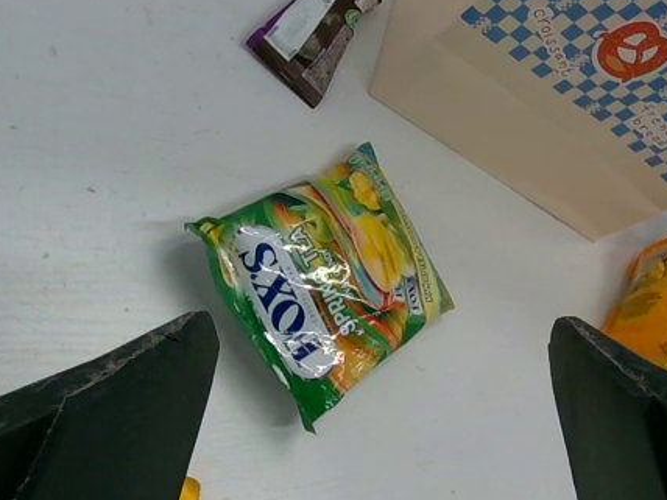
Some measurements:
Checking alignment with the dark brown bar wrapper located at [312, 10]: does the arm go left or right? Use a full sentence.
To grasp the dark brown bar wrapper located at [312, 10], the jaws have to slide left.
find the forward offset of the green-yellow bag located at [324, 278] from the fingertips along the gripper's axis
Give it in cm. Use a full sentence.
The remaining forward travel before the fingers are even with the green-yellow bag located at [324, 278] is 14.4 cm.
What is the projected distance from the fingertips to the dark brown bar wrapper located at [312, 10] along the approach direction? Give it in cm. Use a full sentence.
The remaining forward travel before the fingers are even with the dark brown bar wrapper located at [312, 10] is 32.3 cm.
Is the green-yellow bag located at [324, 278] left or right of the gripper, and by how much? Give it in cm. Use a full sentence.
Relative to the jaws, the side-to-side position of the green-yellow bag located at [324, 278] is 4.2 cm left.
